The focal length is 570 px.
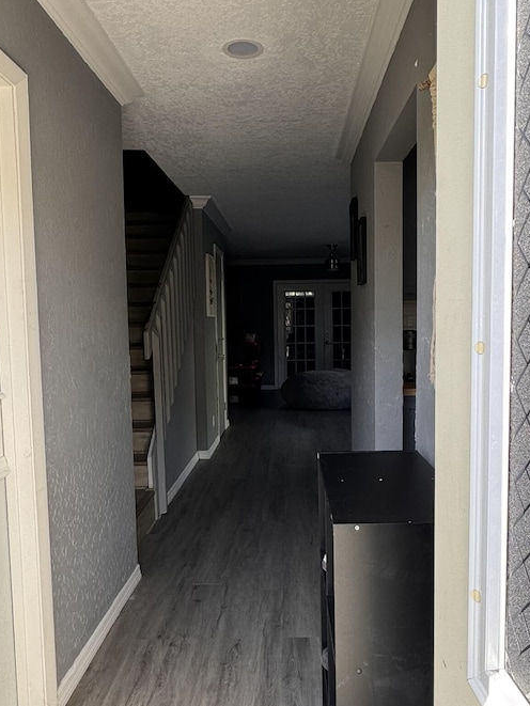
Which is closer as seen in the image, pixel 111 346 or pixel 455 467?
pixel 455 467

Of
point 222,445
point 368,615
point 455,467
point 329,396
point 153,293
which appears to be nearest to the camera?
point 455,467

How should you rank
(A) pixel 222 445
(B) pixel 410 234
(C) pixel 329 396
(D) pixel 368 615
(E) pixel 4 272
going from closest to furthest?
(D) pixel 368 615
(E) pixel 4 272
(B) pixel 410 234
(A) pixel 222 445
(C) pixel 329 396

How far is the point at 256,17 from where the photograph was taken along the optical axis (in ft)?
7.06

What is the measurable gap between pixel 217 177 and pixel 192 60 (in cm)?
203

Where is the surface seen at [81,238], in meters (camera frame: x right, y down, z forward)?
(-0.72, -0.45, 2.29)

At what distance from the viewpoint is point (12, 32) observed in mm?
1732

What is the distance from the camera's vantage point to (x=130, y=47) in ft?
7.77

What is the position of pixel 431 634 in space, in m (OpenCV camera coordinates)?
(0.37, 0.63, 1.25)

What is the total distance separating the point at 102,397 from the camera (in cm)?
249

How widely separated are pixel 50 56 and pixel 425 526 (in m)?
1.93

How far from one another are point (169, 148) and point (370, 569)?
3210 mm

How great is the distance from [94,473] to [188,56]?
70.7 inches

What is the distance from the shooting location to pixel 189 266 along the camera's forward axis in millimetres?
5287

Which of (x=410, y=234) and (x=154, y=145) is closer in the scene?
(x=154, y=145)

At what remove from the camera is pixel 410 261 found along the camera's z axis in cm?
431

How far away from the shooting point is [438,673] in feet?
2.30

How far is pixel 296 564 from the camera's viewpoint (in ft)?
10.2

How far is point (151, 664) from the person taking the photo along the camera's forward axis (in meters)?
2.22

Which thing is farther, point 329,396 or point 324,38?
point 329,396

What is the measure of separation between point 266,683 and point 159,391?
7.69 feet

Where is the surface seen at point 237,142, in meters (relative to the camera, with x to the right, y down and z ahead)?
(-0.17, -1.32, 3.63)

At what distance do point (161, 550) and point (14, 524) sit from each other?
5.50ft
